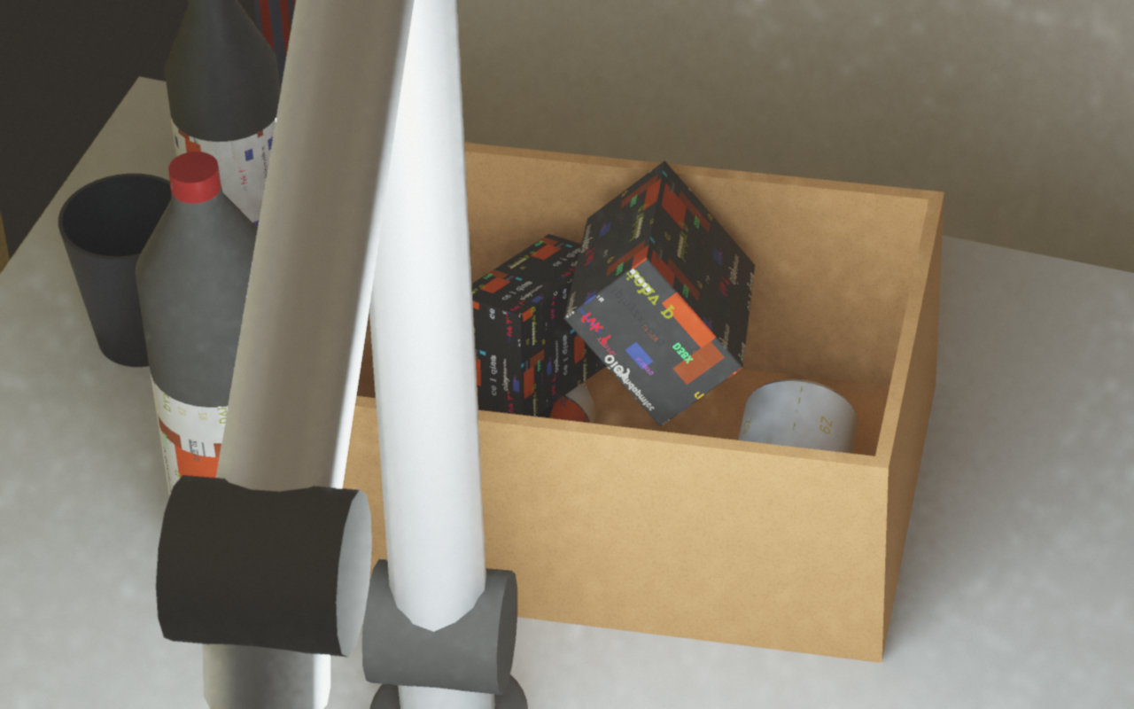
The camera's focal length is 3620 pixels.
Give me the range from the camera to the cup located at (111, 255).
Answer:
2.51m.
Give me the range from the camera to the box located at (529, 331).
Answer:
2.30m.
Give me the range from the camera to the spot at pixel (128, 28).
Answer:
4.32m.
Give me the range from the camera to the spot at pixel (616, 403).
Answer:
2.45m.
